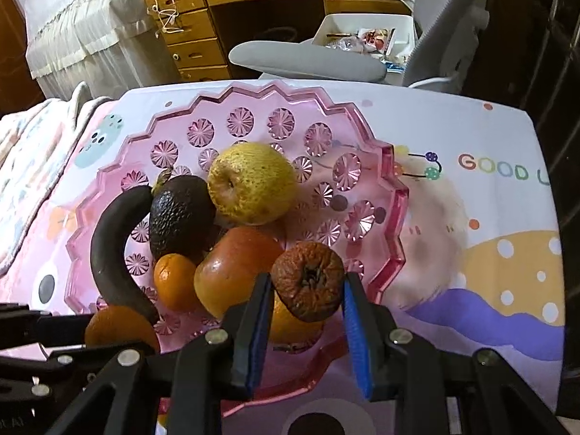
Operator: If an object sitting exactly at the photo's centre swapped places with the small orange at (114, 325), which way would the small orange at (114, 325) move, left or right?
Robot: Right.
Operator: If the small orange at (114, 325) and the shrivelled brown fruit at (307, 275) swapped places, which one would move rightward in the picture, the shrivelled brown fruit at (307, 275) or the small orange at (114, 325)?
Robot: The small orange.
